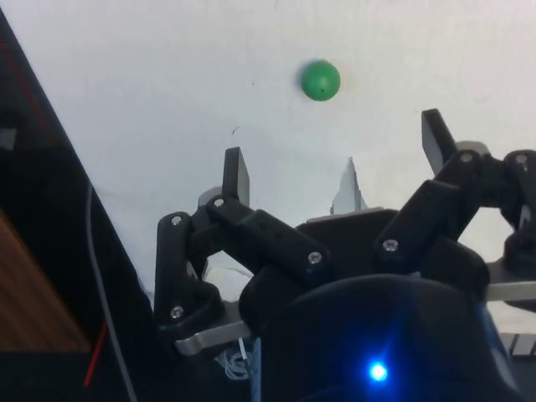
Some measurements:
| the green ball width (real) | 4.2 centimeters |
| measured depth of the green ball | 55.8 centimeters |
